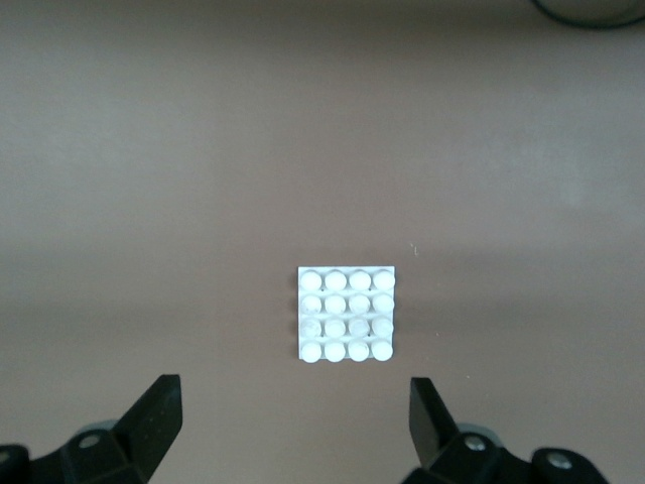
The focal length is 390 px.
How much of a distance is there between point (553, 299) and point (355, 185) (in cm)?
32.3

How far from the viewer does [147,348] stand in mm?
514

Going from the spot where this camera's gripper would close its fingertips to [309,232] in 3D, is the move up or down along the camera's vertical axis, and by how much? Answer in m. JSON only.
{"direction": "up", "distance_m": 0.074}

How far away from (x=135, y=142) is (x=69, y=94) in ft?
0.312

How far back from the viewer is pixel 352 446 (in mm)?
549

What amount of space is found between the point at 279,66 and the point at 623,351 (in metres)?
0.620

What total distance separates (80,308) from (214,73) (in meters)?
0.346

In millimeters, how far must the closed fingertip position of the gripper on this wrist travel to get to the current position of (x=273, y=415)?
417

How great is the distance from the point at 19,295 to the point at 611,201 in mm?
795

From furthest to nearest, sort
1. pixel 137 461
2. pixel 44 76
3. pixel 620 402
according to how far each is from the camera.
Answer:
pixel 620 402
pixel 44 76
pixel 137 461

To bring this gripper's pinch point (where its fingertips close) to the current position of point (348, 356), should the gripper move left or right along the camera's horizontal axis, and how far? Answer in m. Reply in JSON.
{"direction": "right", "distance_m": 0.042}

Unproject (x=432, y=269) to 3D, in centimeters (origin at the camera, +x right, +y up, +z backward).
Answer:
(14.5, -3.5, -52.6)

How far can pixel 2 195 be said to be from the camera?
47.9cm

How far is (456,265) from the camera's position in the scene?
52.7 centimetres

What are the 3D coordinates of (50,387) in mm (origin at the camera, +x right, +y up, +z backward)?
(-363, -191, -511)

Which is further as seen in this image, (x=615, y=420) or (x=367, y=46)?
(x=615, y=420)

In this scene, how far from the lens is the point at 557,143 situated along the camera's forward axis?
1.689 ft

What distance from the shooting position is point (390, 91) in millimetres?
493

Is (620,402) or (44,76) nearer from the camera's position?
(44,76)

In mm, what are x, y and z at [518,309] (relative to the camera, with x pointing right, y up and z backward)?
(270, -91, -540)

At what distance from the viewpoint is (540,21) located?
0.494 meters

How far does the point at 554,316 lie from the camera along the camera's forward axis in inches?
21.46

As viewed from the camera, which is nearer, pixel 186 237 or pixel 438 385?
pixel 186 237

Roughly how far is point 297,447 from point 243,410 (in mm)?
93

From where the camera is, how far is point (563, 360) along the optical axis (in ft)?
1.818

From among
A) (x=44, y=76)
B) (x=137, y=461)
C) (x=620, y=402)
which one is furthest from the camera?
(x=620, y=402)

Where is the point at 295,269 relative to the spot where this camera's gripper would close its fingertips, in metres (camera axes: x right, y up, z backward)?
(-0.027, 0.025, -0.350)
